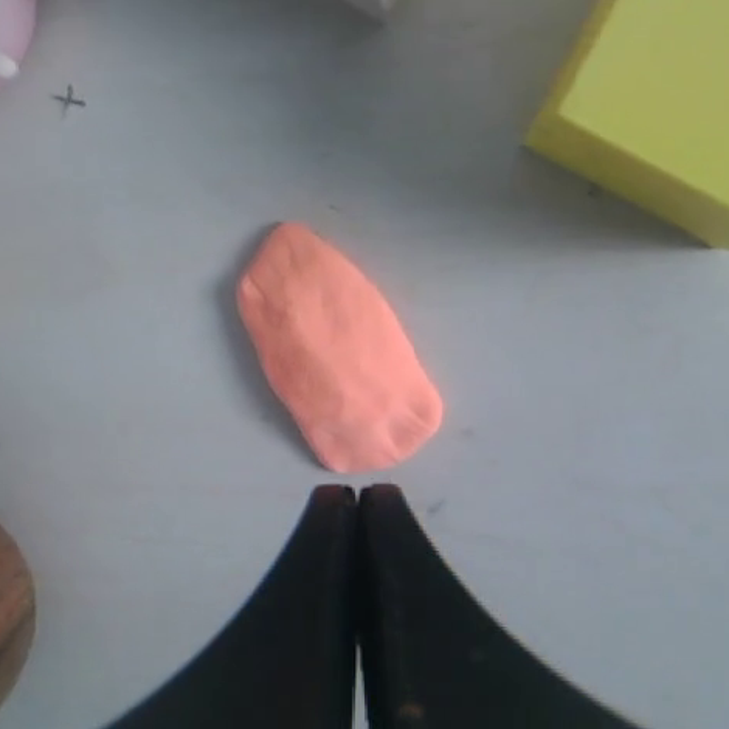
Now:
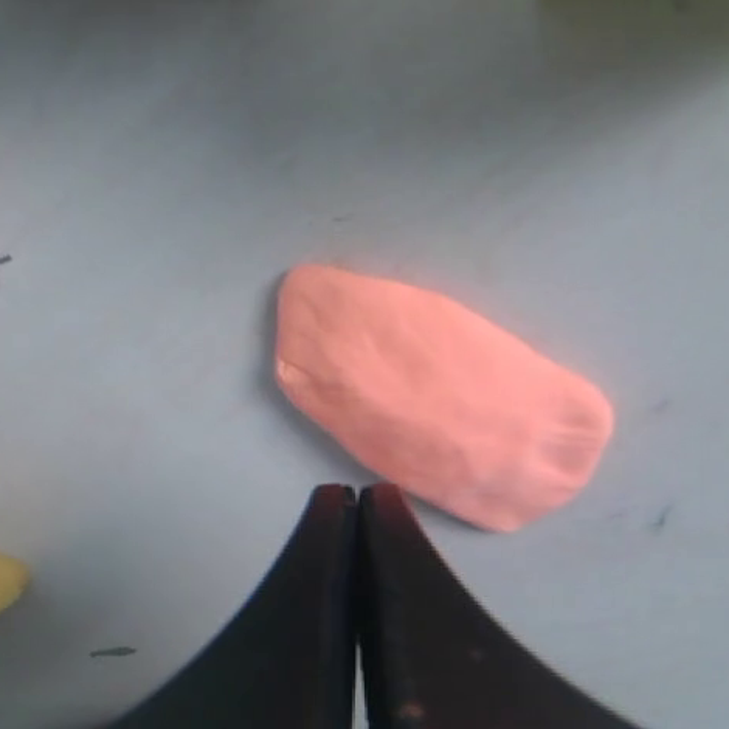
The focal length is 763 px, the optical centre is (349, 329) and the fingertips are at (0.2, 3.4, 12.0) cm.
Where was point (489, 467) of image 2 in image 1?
[352, 417]
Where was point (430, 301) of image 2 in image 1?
[368, 289]
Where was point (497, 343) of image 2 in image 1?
[396, 338]
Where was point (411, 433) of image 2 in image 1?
[314, 369]
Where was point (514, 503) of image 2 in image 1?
[353, 451]
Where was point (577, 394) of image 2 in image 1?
[429, 395]
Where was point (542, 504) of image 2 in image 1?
[369, 461]
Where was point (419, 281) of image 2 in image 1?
[367, 273]
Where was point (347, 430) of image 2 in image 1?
[270, 349]
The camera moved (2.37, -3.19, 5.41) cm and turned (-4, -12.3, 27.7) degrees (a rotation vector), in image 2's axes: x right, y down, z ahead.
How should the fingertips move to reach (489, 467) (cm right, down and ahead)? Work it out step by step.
Match in image 1: (352, 417)
Lens distortion: small
Corrected for the turn = (352, 417) rotated by (4, 12.3, -27.7) degrees = (541, 316)
Shift in y = 316 - 467 = -151 px
Pixels from centre = 316 - 329 = -13 px
Depth = (focal length · move down - pixels from centre · move ahead) / shift = (763 · (-3.19) - (-13) · 5.41) / (-151) = (-2433.97 - (-70.33)) / (-151) = -2363.64 / (-151) = 15.7 cm
Right of the camera = (x - centre x) · depth / focal length = (489 - 349) · 15.7 / 763 = 2.9 cm
Down from the camera = (y - centre y) · depth / focal length = (467 - 329) · 15.7 / 763 = 2.8 cm
Offset = (right, down, depth) - fingertips = (2.9, 2.8, 15.7) - (0.2, 3.4, 12.0) = (2.7, -0.6, 3.7) cm
Between the fingers? no
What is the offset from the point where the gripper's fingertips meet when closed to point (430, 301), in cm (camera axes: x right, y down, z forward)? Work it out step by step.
Match in image 1: (368, 289)
Lens distortion: small
Corrected for the turn = (368, 289) rotated by (4, 12.3, -27.7) degrees = (495, 191)
Shift in y = 191 - 301 = -110 px
Pixels from centre = 191 - 329 = -138 px
Depth = (focal length · move down - pixels from centre · move ahead) / shift = (763 · (-3.19) - (-138) · 5.41) / (-110) = (-2433.97 - (-746.58)) / (-110) = -1687.39 / (-110) = 15.3 cm
Right of the camera = (x - centre x) · depth / focal length = (430 - 349) · 15.3 / 763 = 1.6 cm
Down from the camera = (y - centre y) · depth / focal length = (301 - 329) · 15.3 / 763 = -0.6 cm
Offset = (right, down, depth) - fingertips = (1.6, -0.6, 15.3) - (0.2, 3.4, 12.0) = (1.4, -4.0, 3.3) cm
Between the fingers? no
